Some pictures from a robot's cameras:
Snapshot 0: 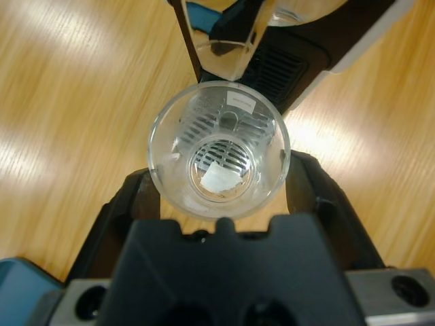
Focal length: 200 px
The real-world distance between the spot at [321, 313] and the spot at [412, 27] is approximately 32.0 centimeters.
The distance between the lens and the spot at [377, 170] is 21.1 centimeters.
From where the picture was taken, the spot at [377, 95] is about 21.1 centimeters away.
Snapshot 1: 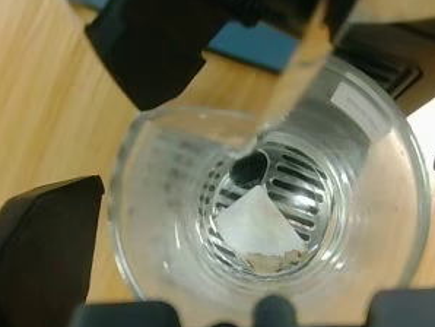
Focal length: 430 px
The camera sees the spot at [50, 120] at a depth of 21.4 centimeters.
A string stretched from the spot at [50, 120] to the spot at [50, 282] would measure 13.4 centimeters.
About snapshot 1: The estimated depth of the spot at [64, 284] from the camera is 10.0 centimeters.
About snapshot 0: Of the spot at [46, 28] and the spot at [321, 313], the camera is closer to the spot at [321, 313].
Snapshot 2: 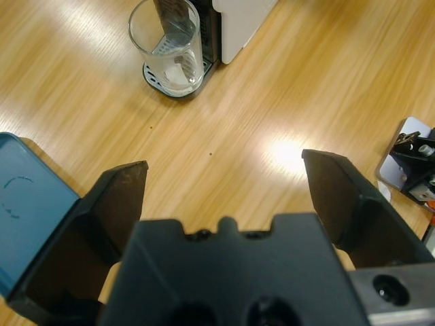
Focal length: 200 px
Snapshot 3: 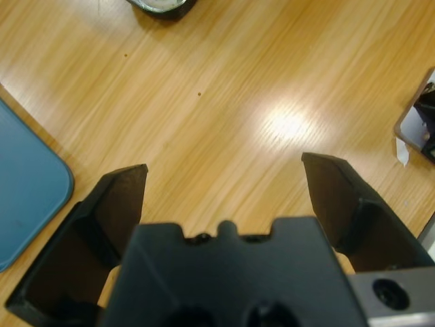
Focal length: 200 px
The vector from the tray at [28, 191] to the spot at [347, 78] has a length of 40.6 centimeters.
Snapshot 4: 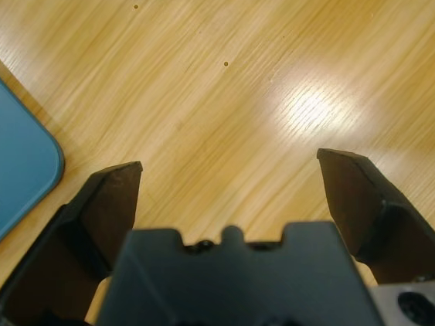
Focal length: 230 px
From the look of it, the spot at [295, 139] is 21.9 centimeters from the camera.
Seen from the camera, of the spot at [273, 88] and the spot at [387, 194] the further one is the spot at [273, 88].
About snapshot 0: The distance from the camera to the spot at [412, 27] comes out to 21.0 centimeters.
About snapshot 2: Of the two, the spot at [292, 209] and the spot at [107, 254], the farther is the spot at [292, 209].
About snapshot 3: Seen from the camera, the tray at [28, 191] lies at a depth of 23.5 centimeters.
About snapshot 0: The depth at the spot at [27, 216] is 21.8 centimeters.
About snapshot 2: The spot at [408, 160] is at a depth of 27.3 centimeters.
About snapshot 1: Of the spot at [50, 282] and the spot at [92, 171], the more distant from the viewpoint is the spot at [92, 171].
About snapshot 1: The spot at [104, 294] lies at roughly 20.3 centimeters from the camera.
